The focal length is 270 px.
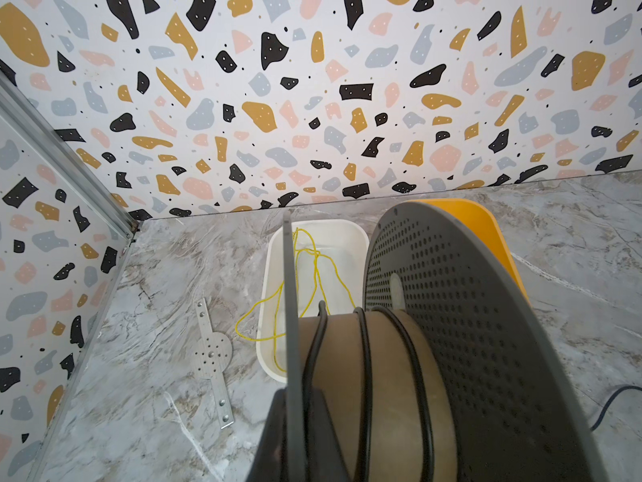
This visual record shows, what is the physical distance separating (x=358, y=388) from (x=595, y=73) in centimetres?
60.1

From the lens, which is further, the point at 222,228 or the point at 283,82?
the point at 222,228

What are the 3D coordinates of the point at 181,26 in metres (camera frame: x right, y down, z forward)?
(-0.185, -0.264, 0.357)

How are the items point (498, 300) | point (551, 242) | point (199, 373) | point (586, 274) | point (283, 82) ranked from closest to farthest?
point (498, 300)
point (199, 373)
point (283, 82)
point (586, 274)
point (551, 242)

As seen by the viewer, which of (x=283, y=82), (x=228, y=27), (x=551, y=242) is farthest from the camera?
(x=551, y=242)

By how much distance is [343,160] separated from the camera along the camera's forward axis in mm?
535

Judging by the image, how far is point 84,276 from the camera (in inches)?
19.51

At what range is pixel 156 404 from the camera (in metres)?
0.37

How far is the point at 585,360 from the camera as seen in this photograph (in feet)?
1.24

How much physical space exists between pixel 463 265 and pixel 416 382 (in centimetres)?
4.9

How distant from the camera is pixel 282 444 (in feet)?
0.22

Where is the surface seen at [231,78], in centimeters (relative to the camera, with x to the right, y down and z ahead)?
(-13.6, -22.8, 40.9)

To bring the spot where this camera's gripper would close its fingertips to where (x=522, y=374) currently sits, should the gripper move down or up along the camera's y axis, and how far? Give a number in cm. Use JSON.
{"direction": "up", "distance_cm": 2.2}

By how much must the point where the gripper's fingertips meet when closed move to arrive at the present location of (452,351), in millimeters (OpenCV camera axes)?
(57, -16, 14)

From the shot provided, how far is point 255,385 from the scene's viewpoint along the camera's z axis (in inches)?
14.97

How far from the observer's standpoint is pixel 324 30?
0.38 m

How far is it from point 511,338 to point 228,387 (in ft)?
1.31

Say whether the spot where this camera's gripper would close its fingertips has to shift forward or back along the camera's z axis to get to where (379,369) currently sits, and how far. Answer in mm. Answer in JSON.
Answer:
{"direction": "forward", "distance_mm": 23}

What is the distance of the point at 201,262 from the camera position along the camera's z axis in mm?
512

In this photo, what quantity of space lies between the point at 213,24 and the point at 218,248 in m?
0.34

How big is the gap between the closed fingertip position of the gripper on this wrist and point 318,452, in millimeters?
27

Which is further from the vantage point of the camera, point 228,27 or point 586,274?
point 586,274

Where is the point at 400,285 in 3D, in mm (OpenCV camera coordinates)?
(42, 23, 148)

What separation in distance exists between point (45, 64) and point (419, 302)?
56.4cm

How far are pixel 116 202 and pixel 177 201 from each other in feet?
0.42

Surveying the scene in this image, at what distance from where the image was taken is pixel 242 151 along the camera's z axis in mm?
501

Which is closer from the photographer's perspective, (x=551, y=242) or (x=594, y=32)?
(x=594, y=32)
